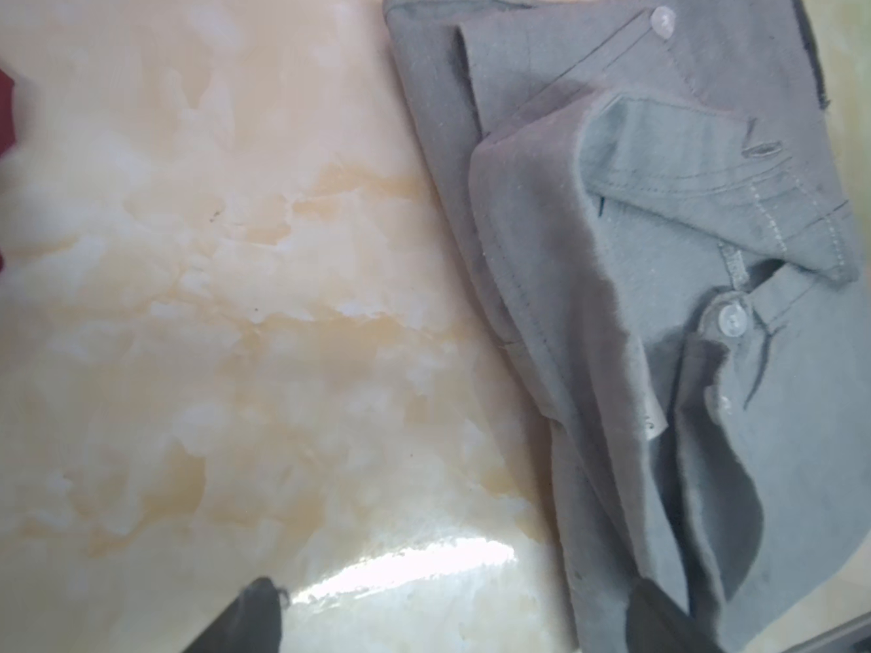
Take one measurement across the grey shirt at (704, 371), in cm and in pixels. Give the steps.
Actual size ≈ 22.9 cm
Edge pixels: (587, 2), (781, 613)
Size in the image = √((781 − 587)² + (613 − 2)²) = 641 px
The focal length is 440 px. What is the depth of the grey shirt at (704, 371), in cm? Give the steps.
Depth = focal length × actual size ÷ size in the image = 440 × 22.9 ÷ 641 = 15.7 cm
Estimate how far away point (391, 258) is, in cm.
16.2
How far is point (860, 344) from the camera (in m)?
0.199
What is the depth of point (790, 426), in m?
0.176
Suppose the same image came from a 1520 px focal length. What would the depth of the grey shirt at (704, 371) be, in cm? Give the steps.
Depth = focal length × actual size ÷ size in the image = 1520 × 22.9 ÷ 641 = 54.3 cm
